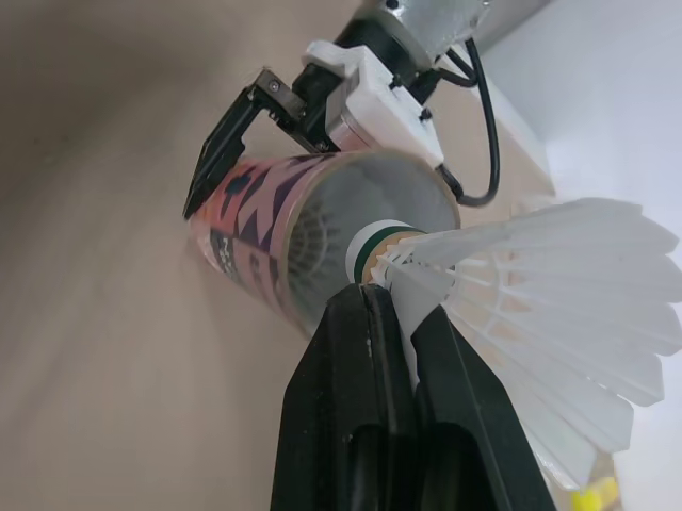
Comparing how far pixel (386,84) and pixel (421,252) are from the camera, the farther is pixel (386,84).
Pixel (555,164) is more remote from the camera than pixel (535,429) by 27.3 inches.
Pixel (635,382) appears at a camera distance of 4.0 inches.
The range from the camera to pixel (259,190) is 5.9 inches.
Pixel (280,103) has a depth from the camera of 7.7 inches.
